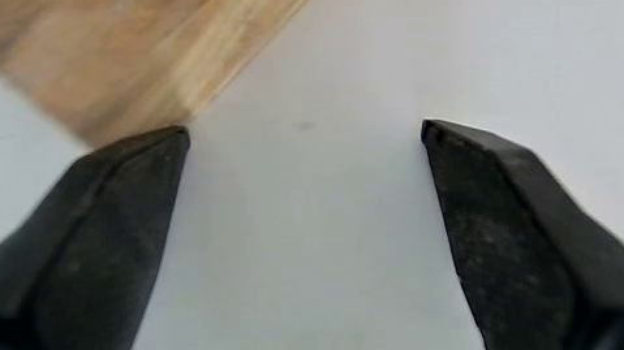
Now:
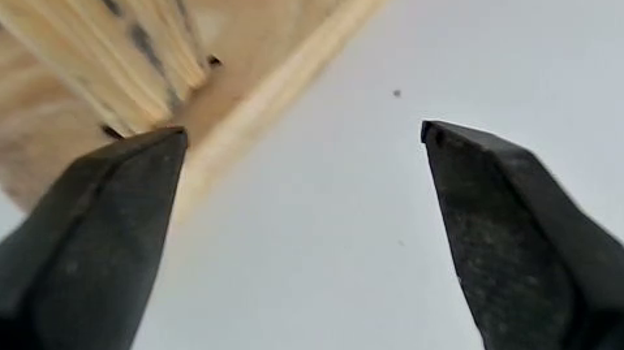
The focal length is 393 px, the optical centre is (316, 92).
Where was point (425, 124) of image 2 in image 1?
on the gripper
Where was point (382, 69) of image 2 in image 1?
out of view
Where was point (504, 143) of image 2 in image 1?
on the gripper
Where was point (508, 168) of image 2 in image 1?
on the gripper
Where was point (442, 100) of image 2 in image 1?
out of view
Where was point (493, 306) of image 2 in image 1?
on the gripper
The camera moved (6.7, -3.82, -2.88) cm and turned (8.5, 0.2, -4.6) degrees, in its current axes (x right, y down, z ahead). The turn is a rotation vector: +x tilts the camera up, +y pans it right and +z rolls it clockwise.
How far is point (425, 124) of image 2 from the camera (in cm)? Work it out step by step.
In image 1: it moves with the camera, so can't triangulate
Depth ~ 10.1 cm
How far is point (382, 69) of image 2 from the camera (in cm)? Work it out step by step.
In image 1: out of view, so can't triangulate
Depth ~ 17.8 cm
